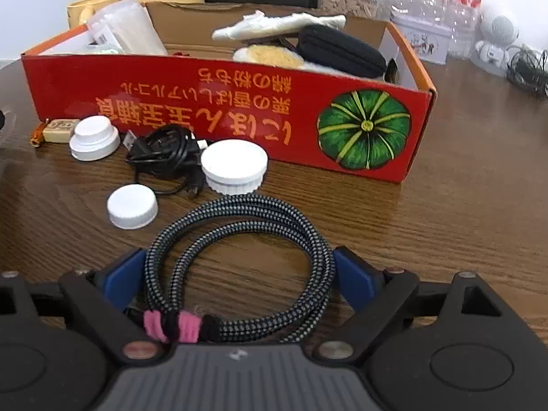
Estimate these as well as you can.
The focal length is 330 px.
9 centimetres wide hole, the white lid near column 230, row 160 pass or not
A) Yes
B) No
A) Yes
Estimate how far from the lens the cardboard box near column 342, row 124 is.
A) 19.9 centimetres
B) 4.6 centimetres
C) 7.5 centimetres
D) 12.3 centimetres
A) 19.9 centimetres
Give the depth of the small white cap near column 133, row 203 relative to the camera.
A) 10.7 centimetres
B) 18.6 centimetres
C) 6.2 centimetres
B) 18.6 centimetres
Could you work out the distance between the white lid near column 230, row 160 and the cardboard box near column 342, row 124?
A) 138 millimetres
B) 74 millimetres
B) 74 millimetres
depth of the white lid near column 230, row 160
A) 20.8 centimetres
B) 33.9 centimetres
A) 20.8 centimetres
